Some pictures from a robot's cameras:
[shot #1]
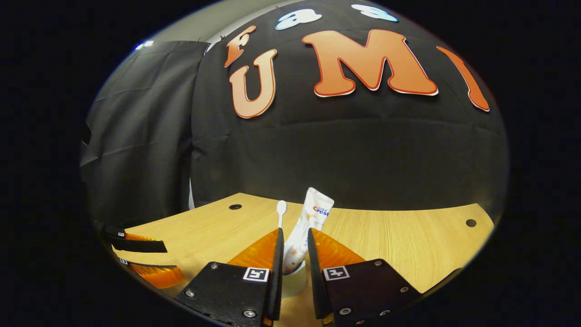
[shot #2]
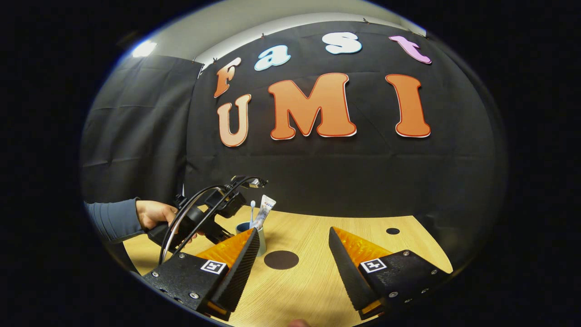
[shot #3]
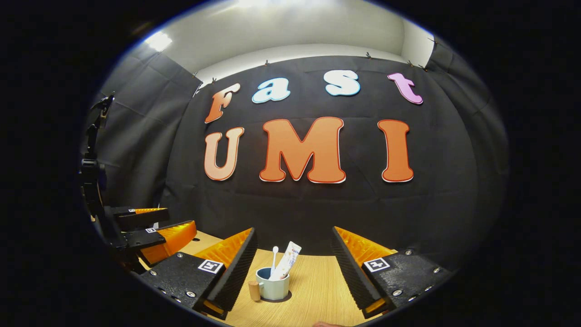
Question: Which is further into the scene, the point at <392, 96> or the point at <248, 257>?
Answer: point at <392, 96>

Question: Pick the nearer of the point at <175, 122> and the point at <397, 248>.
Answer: point at <397, 248>

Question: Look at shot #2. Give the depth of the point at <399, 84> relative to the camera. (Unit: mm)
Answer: 346

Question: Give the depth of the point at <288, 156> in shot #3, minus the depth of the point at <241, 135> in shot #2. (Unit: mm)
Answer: -118

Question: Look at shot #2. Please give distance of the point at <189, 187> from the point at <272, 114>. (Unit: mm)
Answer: 827

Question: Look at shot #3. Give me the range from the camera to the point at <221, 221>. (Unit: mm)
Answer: 638

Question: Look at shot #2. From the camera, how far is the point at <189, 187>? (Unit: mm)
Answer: 853

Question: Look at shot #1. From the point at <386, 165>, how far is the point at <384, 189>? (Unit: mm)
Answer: 78

